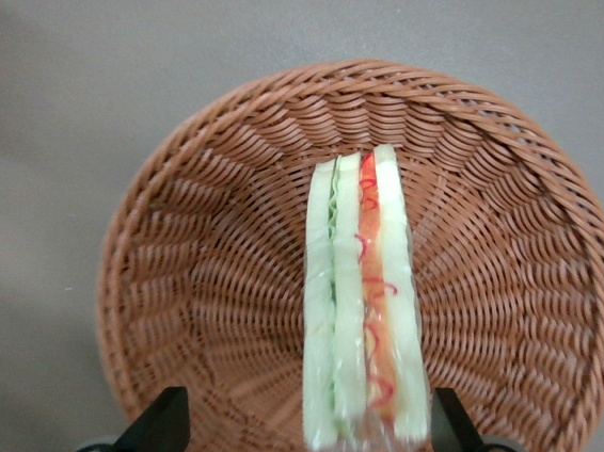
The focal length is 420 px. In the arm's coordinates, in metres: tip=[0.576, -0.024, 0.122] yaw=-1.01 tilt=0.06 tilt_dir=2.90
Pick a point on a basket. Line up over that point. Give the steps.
Basket: pixel (193, 268)
Going straight down, the gripper lands at: (315, 382)
Error right in the image ≈ -0.090 m
Error up in the image ≈ 0.027 m
Image right, in the arm's axes = (cos(yaw), sin(yaw)) = (cos(-1.01), sin(-1.01)) = (0.532, -0.847)
Image up, in the arm's axes = (-sin(yaw), cos(yaw)) = (0.847, 0.532)
Move = error right × image right + error up × image up = -0.090 × (0.532, -0.847) + 0.027 × (0.847, 0.532) = (-0.025, 0.091) m
Target = tip + move = (0.576, -0.024) + (-0.025, 0.091) = (0.551, 0.067) m
Distance to move = √((-0.025)² + 0.091²) = 0.094 m
Lined up before the move (within 0.02 m)? 0.094 ≥ 0.02, so no
